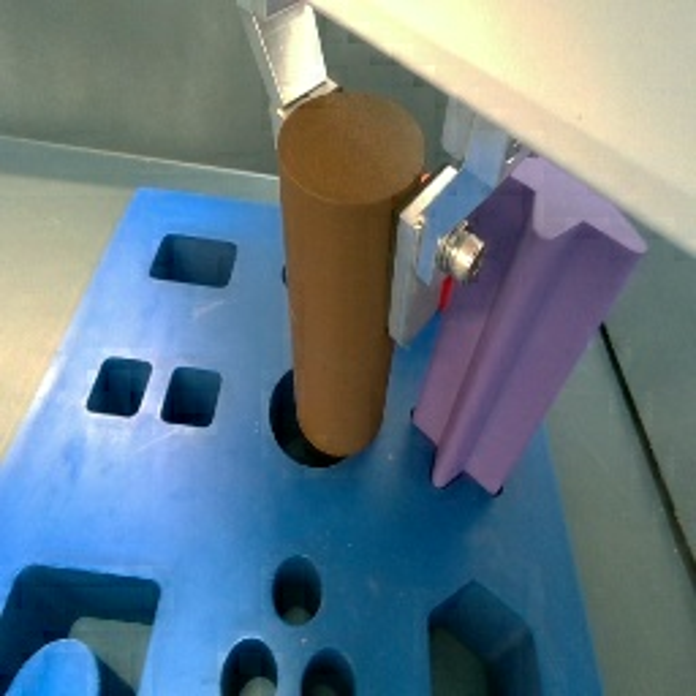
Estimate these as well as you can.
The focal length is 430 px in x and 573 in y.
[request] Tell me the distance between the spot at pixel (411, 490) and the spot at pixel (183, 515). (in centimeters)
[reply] Roughly 9.2 cm in a straight line.
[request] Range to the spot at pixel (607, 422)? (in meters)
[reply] Approximately 0.267 m.
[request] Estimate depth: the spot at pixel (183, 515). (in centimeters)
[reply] 16.3 cm from the camera.
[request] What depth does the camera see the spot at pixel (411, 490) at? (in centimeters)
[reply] It's 17.7 cm away.
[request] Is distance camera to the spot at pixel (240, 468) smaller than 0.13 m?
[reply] No
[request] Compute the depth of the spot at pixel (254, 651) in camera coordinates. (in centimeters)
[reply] The depth is 15.1 cm.
